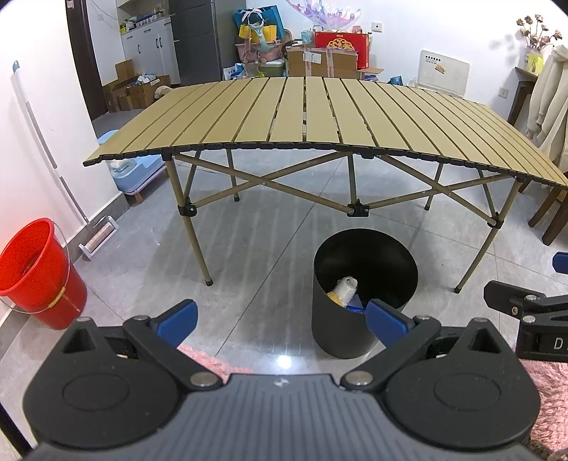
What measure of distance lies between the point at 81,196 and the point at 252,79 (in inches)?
32.51

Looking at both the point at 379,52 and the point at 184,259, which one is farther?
the point at 379,52

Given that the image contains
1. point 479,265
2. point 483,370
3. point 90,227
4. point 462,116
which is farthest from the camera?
point 90,227

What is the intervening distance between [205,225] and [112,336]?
973mm

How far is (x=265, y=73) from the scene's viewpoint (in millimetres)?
2023

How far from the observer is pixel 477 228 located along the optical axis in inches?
37.19

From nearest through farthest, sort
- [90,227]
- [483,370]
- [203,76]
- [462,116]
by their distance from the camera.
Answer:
[483,370]
[462,116]
[90,227]
[203,76]

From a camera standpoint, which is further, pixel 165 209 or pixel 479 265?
pixel 165 209

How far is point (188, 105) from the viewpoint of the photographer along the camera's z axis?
0.621 m

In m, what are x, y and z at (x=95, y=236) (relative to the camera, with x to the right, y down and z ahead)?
(-0.803, -0.003, 0.936)

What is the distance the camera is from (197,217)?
1054mm

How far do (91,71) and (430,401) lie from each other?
3.760m

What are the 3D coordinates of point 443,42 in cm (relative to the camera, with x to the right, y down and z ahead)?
(131.1, -158.9, 141.7)

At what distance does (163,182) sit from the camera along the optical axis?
1.255 meters

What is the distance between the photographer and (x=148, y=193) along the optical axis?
120.3 centimetres

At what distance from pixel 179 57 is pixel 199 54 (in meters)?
0.272

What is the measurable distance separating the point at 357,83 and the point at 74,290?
1.180 m

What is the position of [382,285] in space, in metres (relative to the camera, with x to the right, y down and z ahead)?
(0.258, 0.125, 0.647)

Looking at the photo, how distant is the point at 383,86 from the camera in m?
0.720

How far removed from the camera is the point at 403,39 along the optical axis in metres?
1.575

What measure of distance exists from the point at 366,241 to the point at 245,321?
0.402m

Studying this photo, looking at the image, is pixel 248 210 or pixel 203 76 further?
pixel 203 76

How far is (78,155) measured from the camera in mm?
788
